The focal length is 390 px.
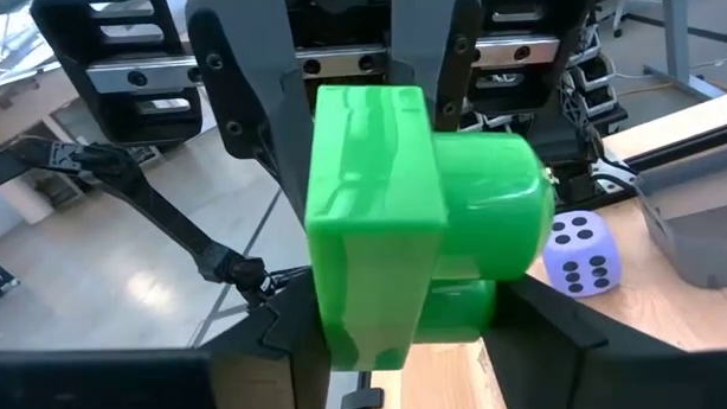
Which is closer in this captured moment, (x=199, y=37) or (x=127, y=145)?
(x=199, y=37)

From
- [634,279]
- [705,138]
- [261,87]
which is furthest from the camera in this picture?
[705,138]

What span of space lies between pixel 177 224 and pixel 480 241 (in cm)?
72.8

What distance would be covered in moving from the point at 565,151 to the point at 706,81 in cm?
218.6

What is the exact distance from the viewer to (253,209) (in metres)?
3.56

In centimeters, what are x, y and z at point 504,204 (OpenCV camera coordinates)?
(2.4, 0.0, 6.3)

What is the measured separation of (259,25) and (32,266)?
6450mm

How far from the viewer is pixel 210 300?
8.663 feet

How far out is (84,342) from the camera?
115.69 inches

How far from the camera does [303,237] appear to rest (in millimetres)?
2696

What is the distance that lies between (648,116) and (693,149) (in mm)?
1753

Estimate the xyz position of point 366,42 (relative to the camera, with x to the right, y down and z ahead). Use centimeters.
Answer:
(0.1, -6.0, 14.2)

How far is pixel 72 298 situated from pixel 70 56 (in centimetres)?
471.0

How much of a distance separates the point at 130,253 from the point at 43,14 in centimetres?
476.1

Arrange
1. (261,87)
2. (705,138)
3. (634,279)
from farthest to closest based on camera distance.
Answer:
1. (705,138)
2. (634,279)
3. (261,87)

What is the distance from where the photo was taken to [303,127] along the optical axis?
103 millimetres

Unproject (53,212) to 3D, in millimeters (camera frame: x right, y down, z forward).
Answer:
(-4306, 114, 5305)

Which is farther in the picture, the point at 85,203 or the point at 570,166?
the point at 85,203

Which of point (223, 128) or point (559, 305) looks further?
point (223, 128)

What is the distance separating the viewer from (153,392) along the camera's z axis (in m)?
0.04

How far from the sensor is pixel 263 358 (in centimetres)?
5.1

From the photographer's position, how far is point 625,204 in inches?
22.03

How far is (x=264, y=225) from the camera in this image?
10.495 ft
